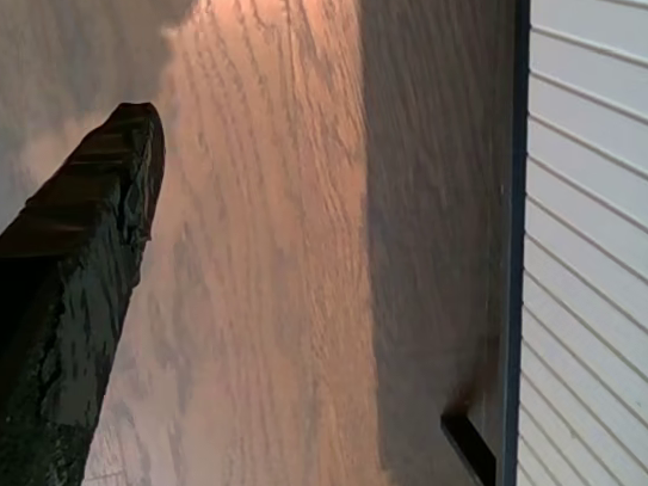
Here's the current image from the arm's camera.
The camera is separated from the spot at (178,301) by 48.6 cm.
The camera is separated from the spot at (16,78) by 40.9 cm.
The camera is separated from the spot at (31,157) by 42.8 cm.
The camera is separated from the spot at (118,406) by 50.5 cm.
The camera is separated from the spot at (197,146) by 45.0 cm.
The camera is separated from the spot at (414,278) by 52.8 cm.
